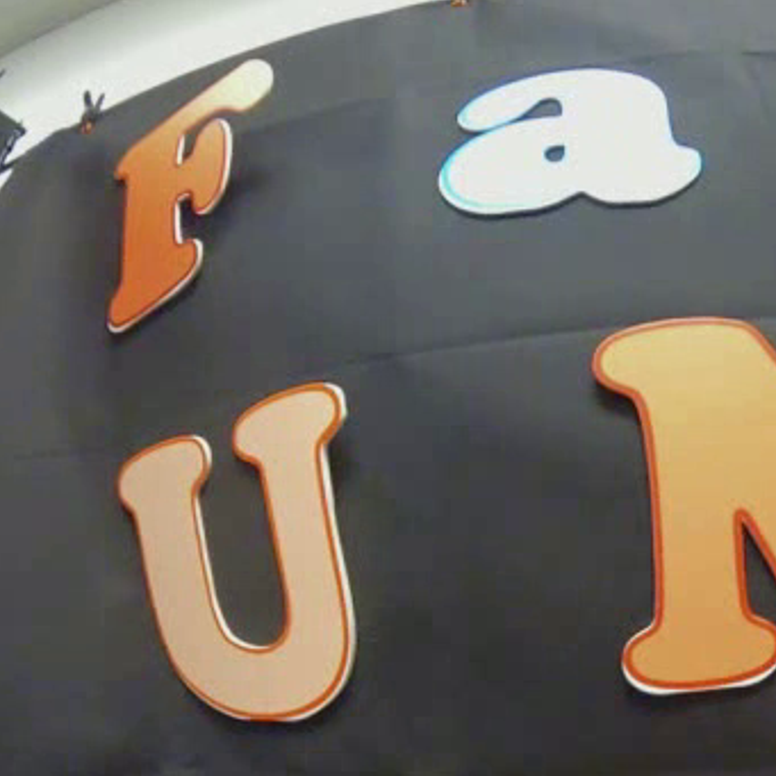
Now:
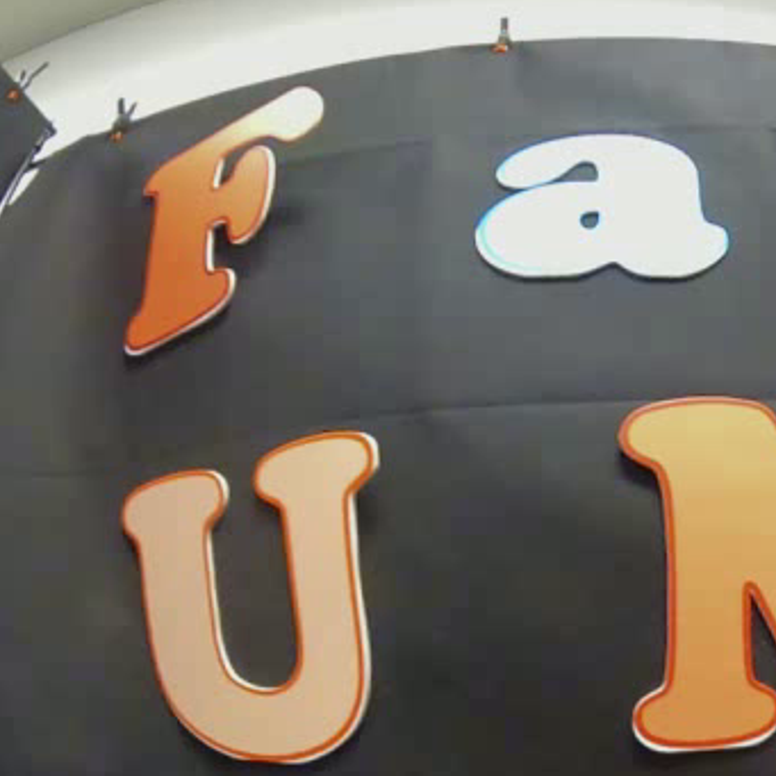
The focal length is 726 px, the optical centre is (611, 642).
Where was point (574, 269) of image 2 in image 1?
[540, 203]
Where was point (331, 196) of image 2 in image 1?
[294, 159]
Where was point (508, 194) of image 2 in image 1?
[470, 137]
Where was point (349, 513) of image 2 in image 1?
[322, 465]
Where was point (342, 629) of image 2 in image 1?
[325, 582]
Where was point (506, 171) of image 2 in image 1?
[467, 116]
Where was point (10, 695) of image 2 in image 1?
[22, 672]
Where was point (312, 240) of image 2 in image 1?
[277, 202]
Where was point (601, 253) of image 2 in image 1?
[568, 184]
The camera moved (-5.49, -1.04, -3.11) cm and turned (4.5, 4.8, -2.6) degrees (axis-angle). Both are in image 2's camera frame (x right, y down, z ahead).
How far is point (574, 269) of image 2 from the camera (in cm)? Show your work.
In image 1: (540, 203)
Lens distortion: too large to triangulate
Estimated depth ≈ 58.4 cm
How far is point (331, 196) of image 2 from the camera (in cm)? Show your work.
In image 1: (294, 159)
Lens distortion: too large to triangulate
Estimated depth ≈ 58.6 cm
